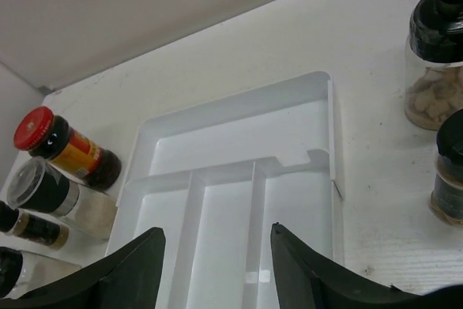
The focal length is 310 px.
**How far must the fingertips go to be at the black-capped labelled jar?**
around 0.153 m

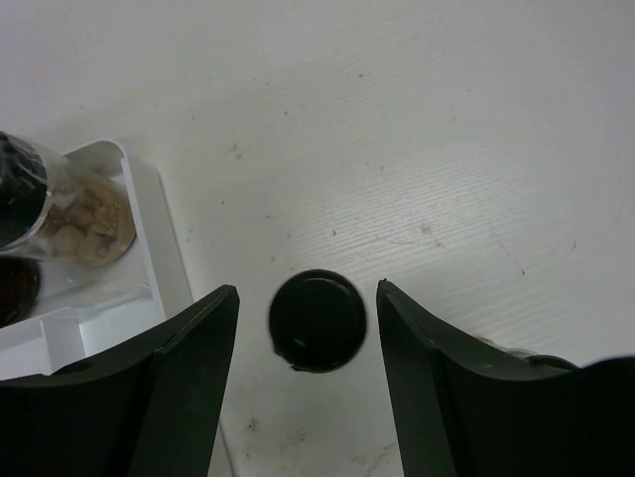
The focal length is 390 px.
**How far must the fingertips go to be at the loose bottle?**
around 0.011 m

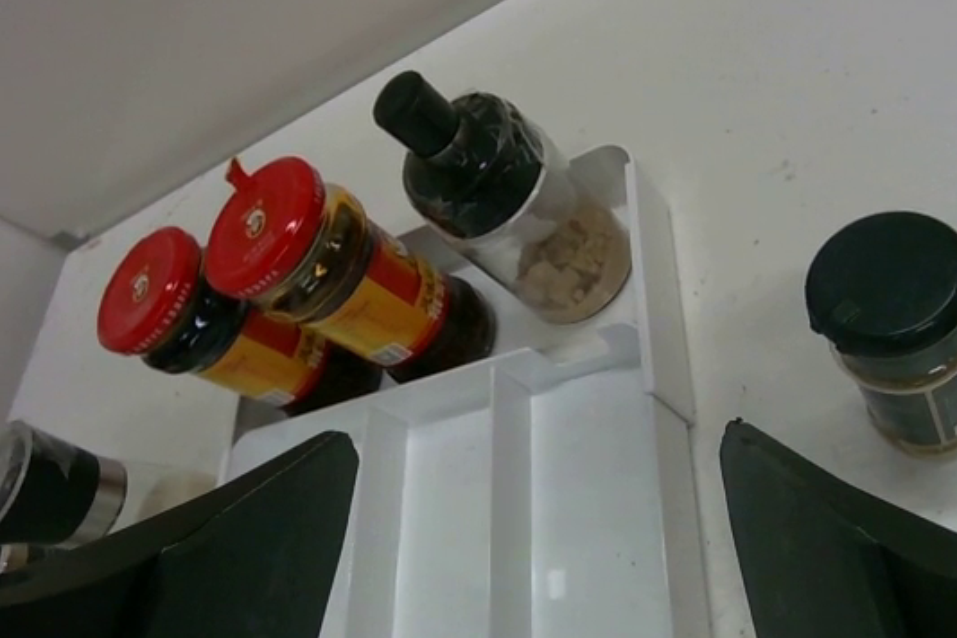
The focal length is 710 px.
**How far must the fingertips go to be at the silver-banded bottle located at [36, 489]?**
around 0.318 m

